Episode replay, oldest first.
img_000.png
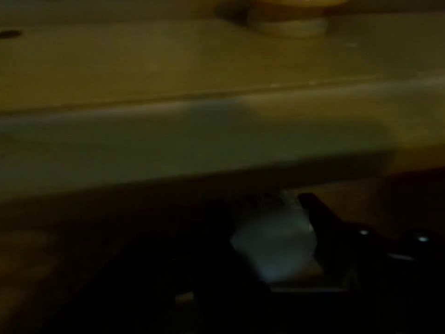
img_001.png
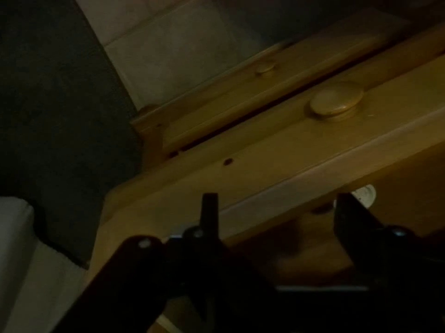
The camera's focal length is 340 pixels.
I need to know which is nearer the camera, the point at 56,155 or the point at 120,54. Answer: point at 120,54
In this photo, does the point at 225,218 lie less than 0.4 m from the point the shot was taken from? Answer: yes
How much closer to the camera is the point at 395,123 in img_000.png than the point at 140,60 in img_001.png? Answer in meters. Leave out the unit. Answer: 0.770
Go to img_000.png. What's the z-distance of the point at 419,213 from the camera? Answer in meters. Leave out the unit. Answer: 0.347
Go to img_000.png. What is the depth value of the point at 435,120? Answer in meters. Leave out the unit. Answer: 0.108
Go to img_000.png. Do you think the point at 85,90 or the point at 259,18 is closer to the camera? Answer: point at 85,90
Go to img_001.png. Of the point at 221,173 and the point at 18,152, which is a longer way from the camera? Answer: point at 18,152
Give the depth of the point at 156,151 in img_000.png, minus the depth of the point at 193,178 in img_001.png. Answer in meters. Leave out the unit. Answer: -0.241
